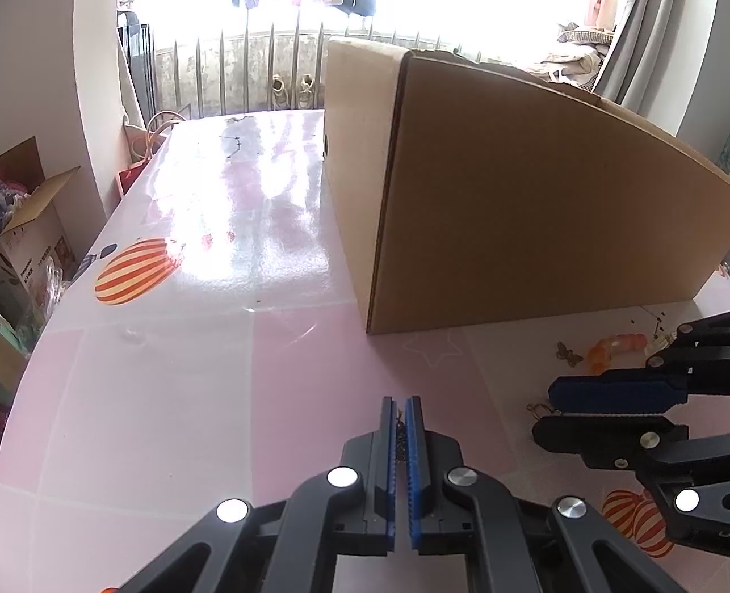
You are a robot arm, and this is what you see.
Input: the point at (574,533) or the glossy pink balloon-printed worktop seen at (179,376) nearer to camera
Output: the point at (574,533)
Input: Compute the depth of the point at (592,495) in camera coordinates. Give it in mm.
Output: 98 mm
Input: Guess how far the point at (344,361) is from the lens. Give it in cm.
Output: 14.2 cm
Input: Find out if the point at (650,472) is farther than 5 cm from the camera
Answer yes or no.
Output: yes
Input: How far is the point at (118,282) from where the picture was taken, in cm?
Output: 17.0 cm
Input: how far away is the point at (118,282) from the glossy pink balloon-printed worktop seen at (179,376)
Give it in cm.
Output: 8.9 cm
